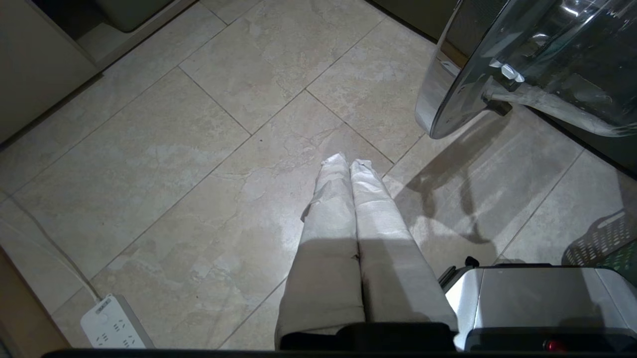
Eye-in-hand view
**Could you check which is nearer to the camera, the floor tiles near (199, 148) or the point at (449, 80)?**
the point at (449, 80)

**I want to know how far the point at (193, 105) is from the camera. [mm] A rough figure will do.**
908 mm

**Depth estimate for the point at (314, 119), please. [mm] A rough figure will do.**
890 mm

